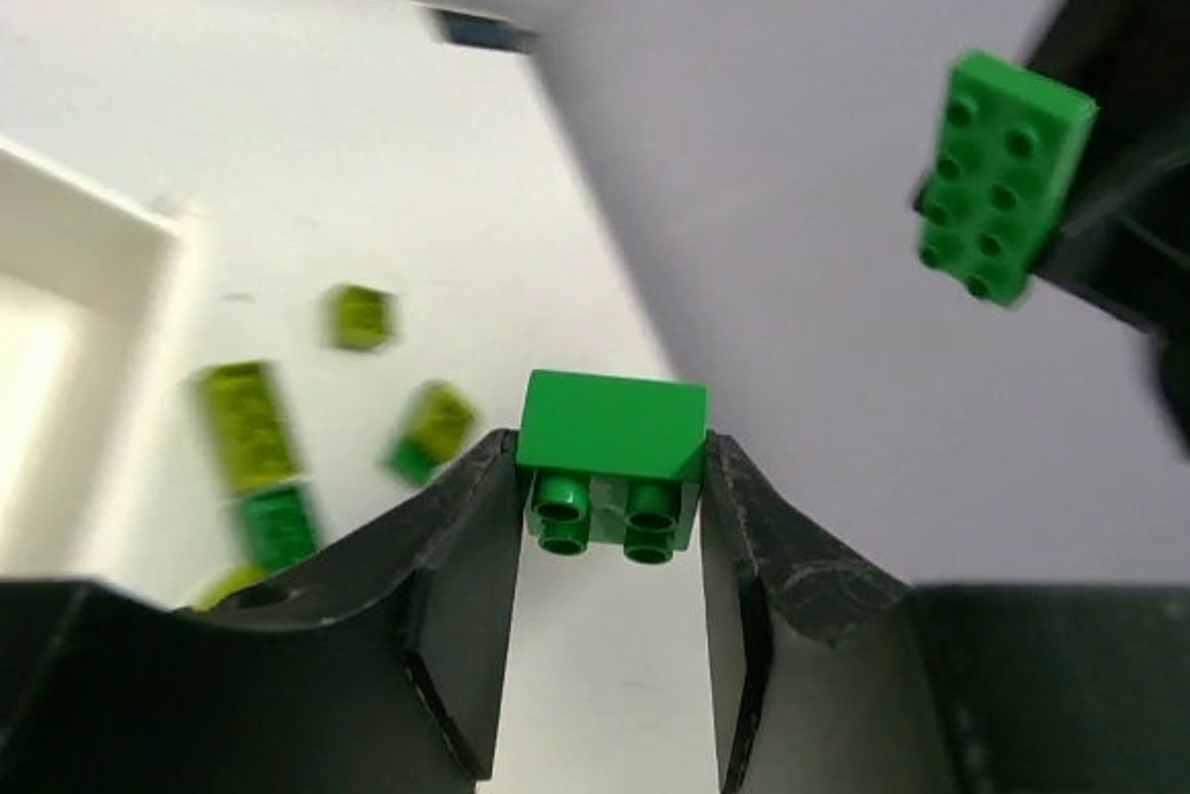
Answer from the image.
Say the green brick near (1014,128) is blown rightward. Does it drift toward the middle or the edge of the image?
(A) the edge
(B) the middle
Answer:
A
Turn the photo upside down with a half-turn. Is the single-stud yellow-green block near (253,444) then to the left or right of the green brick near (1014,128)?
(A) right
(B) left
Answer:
A
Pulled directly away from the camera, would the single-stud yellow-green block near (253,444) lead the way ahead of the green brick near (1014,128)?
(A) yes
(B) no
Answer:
A
